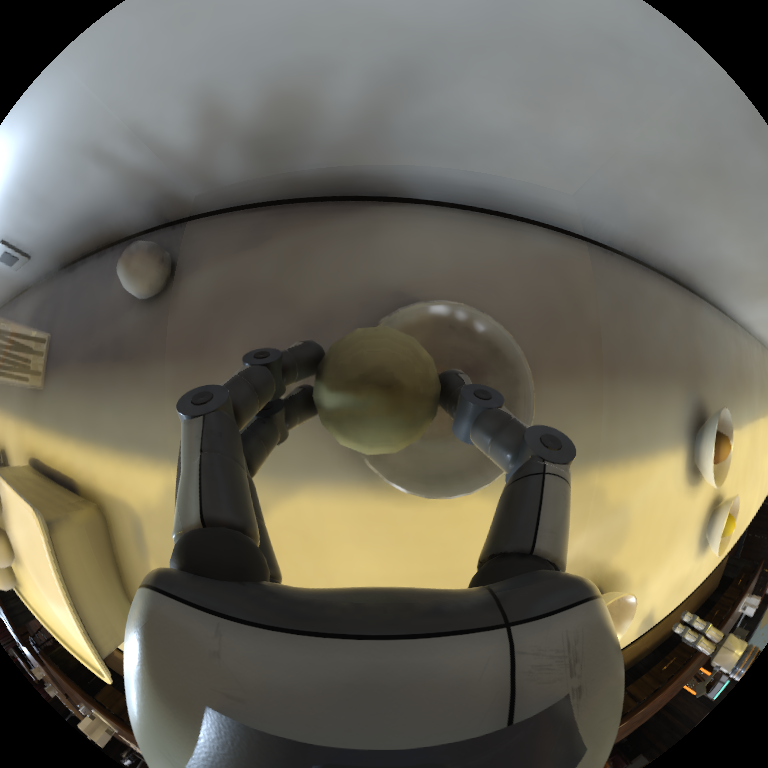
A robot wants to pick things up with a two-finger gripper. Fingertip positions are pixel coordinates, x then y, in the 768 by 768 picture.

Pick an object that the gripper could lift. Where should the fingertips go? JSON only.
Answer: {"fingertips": [[127, 297], [162, 241]]}

